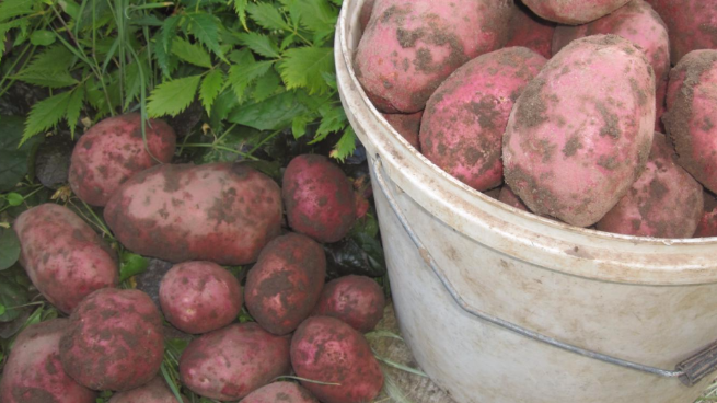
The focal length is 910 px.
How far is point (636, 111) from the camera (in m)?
0.457
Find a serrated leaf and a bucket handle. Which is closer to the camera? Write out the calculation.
Serrated leaf: pixel (172, 96), depth ~ 65.0 cm
Bucket handle: pixel (683, 368), depth ~ 52.3 cm
Depths: 52.3 < 65.0
Closer: bucket handle
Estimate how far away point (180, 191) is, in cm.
63.0
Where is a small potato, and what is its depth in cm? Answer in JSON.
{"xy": [197, 212], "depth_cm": 62.7}
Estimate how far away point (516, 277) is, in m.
0.483
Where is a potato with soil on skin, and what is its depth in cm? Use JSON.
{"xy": [580, 129], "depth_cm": 45.2}
